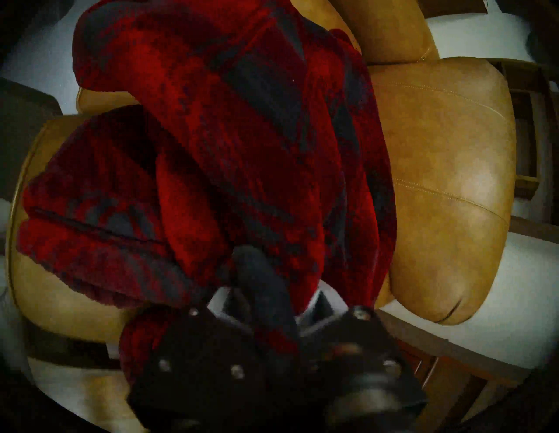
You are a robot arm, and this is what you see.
Prompt: Roughly how far is the surface at [375, 62] from the surface at [410, 98] in the actual scene, in centimeters? No need to be exact. Format: JSON
Response: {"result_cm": 20}

Prompt: Has the surface at [414, 64] got more than 41 cm of space between it and the camera? Format: JSON
Response: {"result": true}

Prompt: Which is nearer to us in this shot, the surface at [354, 313] or the surface at [475, 275]? Format: JSON
Response: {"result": "surface at [354, 313]"}

Prompt: In this image, is the surface at [410, 98] over 100 cm away from the camera? Format: JSON
Response: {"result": false}

Prompt: Which is more close to camera, the surface at [375, 62] or the surface at [472, 110]? Format: JSON
Response: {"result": "surface at [472, 110]"}

Prompt: How far is the surface at [467, 353] from me, looking through this camera, in centimeters? No need to be exact. Format: JSON
Response: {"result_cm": 90}

Prompt: Please give distance of the surface at [475, 275] from the surface at [354, 313]. Answer in centimeters. No need to be exact. Format: JSON
Response: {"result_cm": 56}

Prompt: How far from the surface at [467, 353] is the surface at [414, 64], in centimeters? No need to be exact. Format: JSON
Response: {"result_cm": 144}

